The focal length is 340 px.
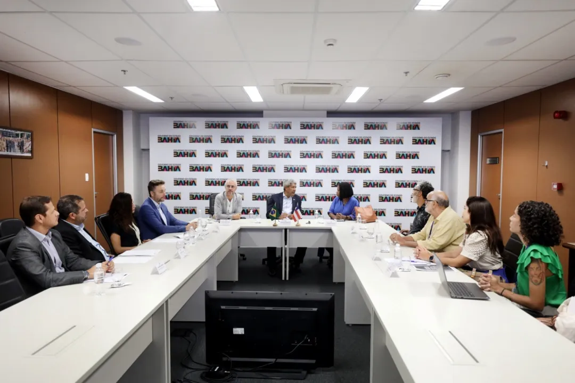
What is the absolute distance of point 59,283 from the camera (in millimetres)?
2064

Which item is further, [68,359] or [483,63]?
[483,63]

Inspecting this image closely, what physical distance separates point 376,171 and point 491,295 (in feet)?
17.0

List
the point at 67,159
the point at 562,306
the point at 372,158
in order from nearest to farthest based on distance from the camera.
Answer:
1. the point at 562,306
2. the point at 67,159
3. the point at 372,158

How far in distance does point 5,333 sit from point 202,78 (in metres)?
3.69

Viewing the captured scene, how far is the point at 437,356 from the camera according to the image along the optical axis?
1.34m

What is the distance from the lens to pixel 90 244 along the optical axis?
2.82 m

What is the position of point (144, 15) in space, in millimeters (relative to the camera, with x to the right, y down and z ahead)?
(-1100, -1353, 2605)

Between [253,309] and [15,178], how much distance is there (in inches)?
151

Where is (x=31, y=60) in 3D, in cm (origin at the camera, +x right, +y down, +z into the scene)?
(-278, -142, 368)

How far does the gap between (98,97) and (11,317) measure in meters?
4.96

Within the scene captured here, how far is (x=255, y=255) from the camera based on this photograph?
19.6ft

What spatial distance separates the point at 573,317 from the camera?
1.57m

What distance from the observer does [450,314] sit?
174 centimetres

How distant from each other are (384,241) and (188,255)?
1.99 meters

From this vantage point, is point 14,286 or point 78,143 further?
point 78,143

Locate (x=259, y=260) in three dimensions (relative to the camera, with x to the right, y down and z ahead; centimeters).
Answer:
(-47, 115, 566)

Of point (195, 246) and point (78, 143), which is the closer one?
point (195, 246)

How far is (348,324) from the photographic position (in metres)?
3.24

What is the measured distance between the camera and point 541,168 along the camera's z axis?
15.9 ft

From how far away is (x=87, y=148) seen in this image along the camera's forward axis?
5.82 metres

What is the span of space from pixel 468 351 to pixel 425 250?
1482 millimetres

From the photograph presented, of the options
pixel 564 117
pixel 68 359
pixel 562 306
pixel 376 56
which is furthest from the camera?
pixel 564 117
